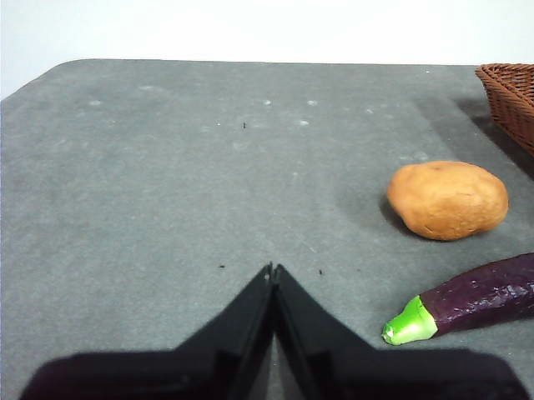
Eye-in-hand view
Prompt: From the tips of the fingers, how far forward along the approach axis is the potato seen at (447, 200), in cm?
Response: 14.5 cm

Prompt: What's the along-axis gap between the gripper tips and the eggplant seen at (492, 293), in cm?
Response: 7.3 cm

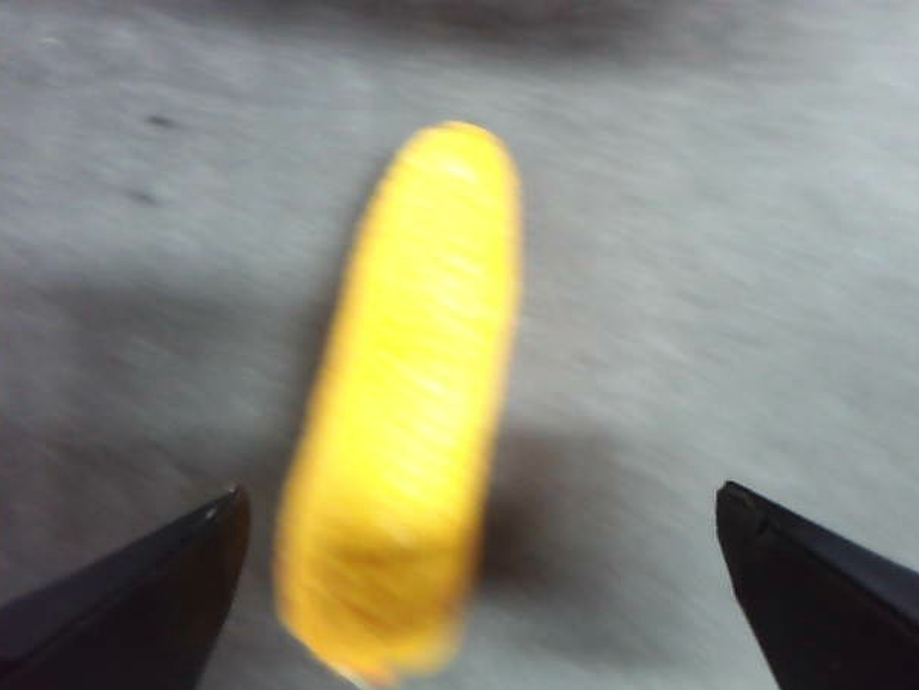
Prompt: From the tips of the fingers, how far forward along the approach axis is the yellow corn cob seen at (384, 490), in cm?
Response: 1.7 cm

